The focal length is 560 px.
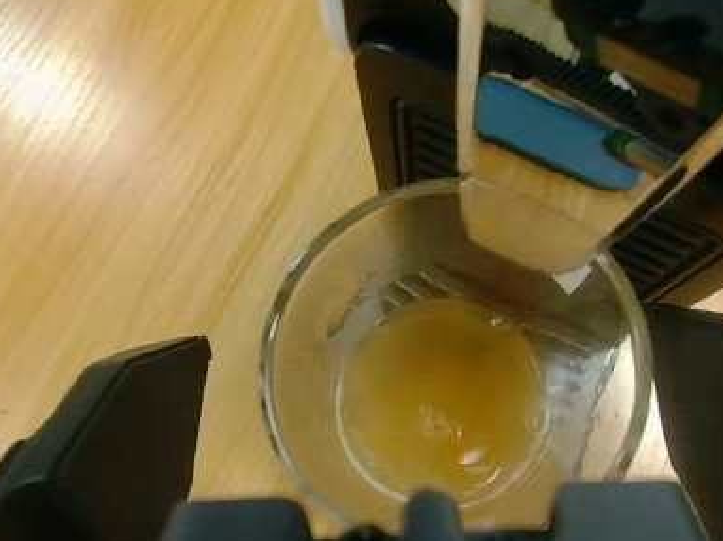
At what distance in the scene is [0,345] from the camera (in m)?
0.224

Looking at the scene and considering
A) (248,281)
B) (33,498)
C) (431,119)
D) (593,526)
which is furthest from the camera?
(248,281)

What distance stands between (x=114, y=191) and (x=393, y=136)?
159 millimetres

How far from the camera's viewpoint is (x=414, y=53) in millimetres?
99

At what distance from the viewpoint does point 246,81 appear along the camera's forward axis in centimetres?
25.8

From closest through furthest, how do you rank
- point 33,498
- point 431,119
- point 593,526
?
point 593,526, point 33,498, point 431,119

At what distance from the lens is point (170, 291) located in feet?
0.744

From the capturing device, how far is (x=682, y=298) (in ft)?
0.405

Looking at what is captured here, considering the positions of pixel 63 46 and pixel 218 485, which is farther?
pixel 63 46

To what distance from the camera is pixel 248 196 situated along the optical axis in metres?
0.239

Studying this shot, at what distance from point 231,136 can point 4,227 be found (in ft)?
0.313

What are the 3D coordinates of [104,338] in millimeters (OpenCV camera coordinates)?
(-97, 26, 222)

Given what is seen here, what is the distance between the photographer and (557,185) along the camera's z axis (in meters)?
0.064

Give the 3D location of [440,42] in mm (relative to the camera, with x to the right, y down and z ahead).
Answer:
(13, -36, 98)

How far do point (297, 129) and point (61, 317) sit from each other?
118 millimetres

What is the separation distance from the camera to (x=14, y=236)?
0.787ft

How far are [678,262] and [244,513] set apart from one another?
99mm

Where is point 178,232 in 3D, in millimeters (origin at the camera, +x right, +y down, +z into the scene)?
(-71, -14, 236)

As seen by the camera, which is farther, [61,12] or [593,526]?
[61,12]

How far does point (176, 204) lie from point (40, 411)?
0.308ft

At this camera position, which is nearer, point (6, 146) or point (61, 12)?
point (6, 146)

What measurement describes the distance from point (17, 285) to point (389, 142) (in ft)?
0.583

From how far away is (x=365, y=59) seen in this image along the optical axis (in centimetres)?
10.6
